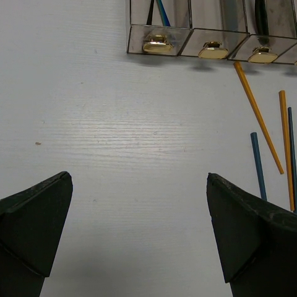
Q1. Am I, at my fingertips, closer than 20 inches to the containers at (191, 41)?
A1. yep

